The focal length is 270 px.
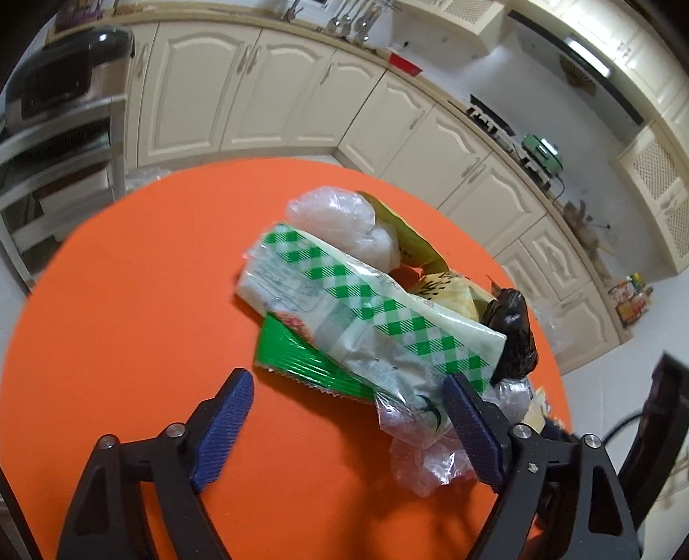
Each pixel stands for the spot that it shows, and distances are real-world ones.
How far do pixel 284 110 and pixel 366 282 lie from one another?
46.21 inches

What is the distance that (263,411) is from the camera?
0.140 m

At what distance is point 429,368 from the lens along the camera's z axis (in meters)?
0.124

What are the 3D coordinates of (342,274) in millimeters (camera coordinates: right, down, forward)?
(-1, -3, 143)

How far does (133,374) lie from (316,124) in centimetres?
134.6

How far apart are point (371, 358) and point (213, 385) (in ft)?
0.293

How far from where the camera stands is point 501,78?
1.191 metres

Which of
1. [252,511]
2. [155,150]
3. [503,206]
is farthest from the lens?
[503,206]

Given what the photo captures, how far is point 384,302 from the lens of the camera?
13.5cm

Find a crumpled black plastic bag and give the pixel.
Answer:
[515,336]

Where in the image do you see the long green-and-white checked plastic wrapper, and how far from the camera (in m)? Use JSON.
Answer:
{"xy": [373, 314], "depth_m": 0.135}

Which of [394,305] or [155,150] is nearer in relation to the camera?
[394,305]

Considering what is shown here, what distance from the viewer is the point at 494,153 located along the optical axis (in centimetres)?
105.0

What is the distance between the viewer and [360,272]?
0.142 m

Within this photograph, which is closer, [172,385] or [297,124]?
[172,385]

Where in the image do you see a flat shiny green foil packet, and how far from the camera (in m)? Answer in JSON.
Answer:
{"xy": [298, 358], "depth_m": 0.139}

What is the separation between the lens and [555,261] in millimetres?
987

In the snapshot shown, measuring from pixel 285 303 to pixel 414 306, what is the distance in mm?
68

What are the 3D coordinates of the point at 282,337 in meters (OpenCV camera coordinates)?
(-0.033, 0.031, 0.144)

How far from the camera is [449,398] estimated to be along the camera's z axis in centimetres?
10.2

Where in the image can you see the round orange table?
[125, 327]

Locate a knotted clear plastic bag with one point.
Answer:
(342, 221)
